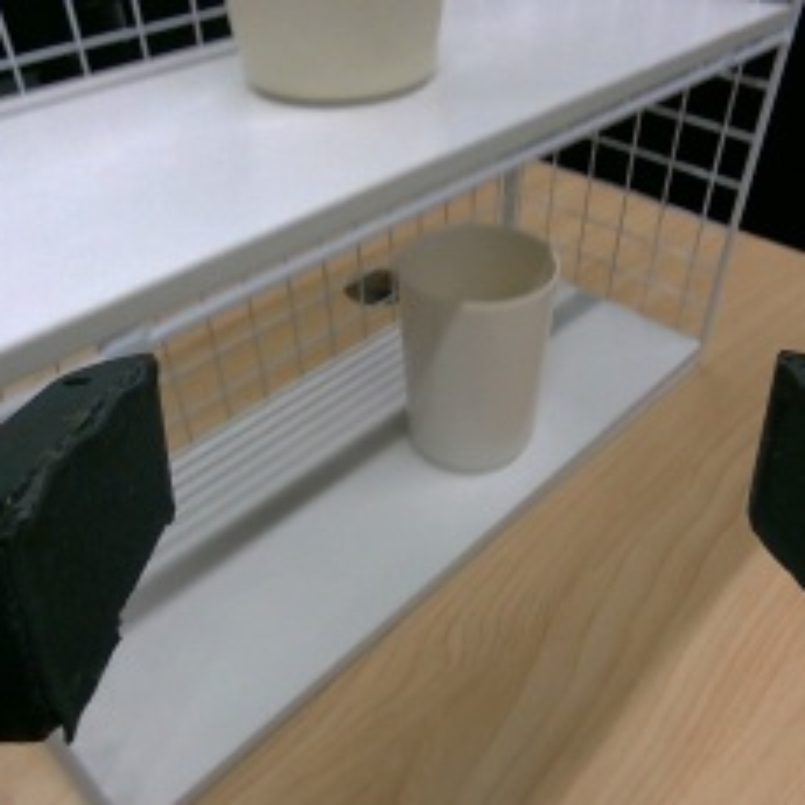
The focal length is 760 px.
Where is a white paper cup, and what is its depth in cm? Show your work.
Position in the image: (477, 271)
Opposite edges: (476, 225), (476, 470)
Apparent span = 470 − 225 = 245 px
Real span ≈ 11.9 cm
Depth = focal length × real span / apparent span = 760 × 11.9 / 245 = 36.9 cm
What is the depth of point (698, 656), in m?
0.328
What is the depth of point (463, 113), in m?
0.242
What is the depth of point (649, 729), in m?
0.302
